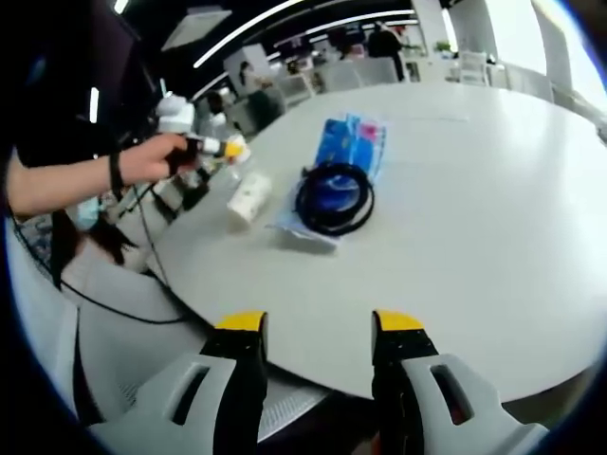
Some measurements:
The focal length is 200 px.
Operator: From this vantage point, how far off is pixel x=441, y=220? Measure in cm. Digits only.
Robot: 21
Operator: How distant is pixel x=257, y=125 from pixel x=374, y=214? Measure in cm. Digits only.
Robot: 384
Operator: Pixel x=191, y=263 and pixel x=187, y=205: distance? Measure in cm. Digits only.
Robot: 24
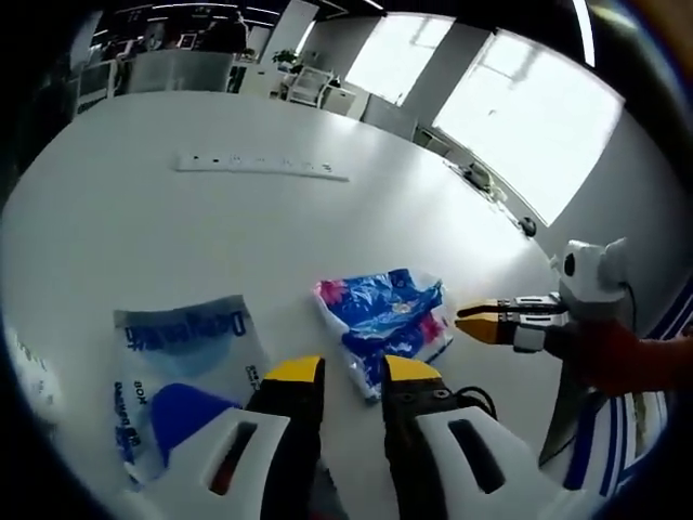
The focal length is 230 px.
Operator: From this vantage point, how far off is pixel x=481, y=145? Measure in cm. Digits only.
Robot: 199
Operator: How distant is pixel x=343, y=76 from pixel x=167, y=196? Measure in cm. Digits only.
Robot: 447
Operator: Pixel x=186, y=239 and pixel x=185, y=356: distance? Measure in cm. Digits only.
Robot: 11
